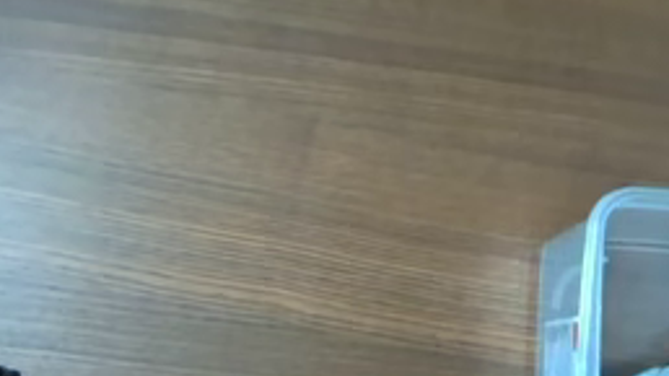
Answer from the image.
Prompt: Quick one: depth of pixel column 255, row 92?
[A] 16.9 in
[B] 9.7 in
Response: A

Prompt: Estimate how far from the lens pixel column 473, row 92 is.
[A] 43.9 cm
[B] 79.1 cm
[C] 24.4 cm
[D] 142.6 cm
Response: A

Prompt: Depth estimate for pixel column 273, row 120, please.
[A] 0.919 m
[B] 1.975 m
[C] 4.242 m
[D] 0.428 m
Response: D

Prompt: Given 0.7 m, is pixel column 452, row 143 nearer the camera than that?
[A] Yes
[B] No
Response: A

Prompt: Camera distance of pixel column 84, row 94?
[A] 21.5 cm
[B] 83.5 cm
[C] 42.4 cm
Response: C

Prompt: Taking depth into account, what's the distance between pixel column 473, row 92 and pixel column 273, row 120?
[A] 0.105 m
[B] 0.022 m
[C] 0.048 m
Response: A

